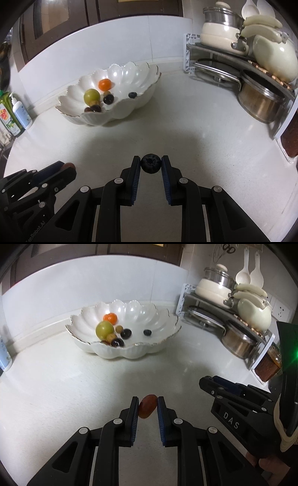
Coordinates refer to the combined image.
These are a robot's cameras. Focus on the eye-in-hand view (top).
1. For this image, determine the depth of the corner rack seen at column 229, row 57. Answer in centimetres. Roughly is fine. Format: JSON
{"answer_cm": 20}
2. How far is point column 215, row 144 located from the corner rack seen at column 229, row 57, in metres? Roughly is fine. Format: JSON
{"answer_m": 0.23}
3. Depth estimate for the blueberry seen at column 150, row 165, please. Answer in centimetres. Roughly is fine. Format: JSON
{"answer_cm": 11}
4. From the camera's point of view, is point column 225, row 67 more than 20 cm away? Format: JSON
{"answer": true}
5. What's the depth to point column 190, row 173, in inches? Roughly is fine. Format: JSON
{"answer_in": 6}
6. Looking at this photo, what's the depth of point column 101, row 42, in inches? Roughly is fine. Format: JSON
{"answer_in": 11}
